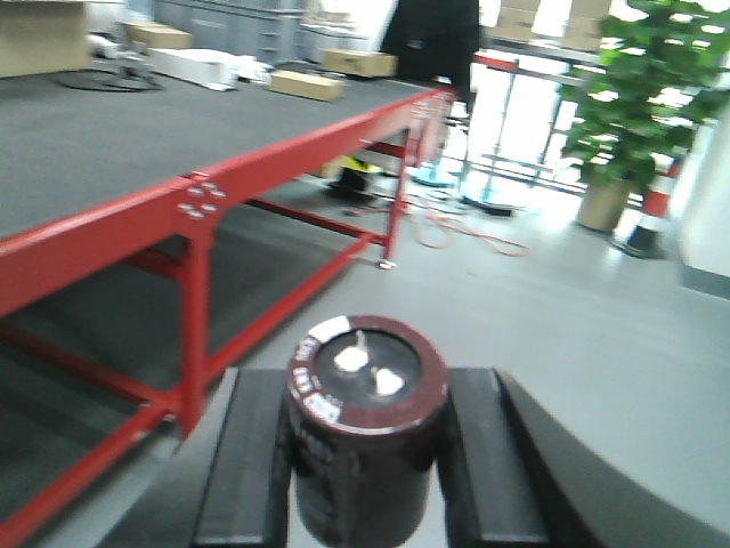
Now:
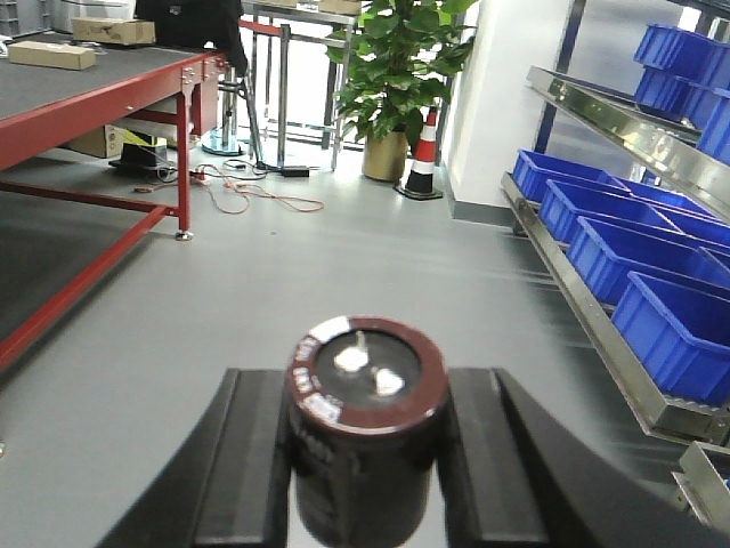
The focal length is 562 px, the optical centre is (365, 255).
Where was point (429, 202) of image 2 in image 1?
[652, 263]
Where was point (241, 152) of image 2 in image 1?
[448, 184]
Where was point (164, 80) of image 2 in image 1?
[396, 114]
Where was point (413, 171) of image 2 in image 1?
[639, 226]
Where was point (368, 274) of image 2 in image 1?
[570, 331]
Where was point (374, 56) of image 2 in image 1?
[614, 97]
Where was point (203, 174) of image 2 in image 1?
[408, 203]
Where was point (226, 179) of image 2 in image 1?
[429, 211]
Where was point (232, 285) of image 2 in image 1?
[425, 317]
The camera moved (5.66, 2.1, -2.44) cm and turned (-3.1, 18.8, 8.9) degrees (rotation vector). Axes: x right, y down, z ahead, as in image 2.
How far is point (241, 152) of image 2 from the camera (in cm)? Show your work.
Same point in image 1: (448, 184)
Lens distortion: small
Without the rotation = (448, 184) rotated by (3.1, -18.8, -8.9) degrees = (248, 154)
Parallax in x = 248 - 241 = 7 px, too small to triangulate
Estimated depth ~ 350.8 cm
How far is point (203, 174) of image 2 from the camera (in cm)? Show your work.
Same point in image 1: (408, 203)
Lens distortion: small
Without the rotation = (408, 203) rotated by (3.1, -18.8, -8.9) degrees = (209, 178)
Parallax in x = 209 - 203 = 6 px, too small to triangulate
Estimated depth ~ 307.1 cm
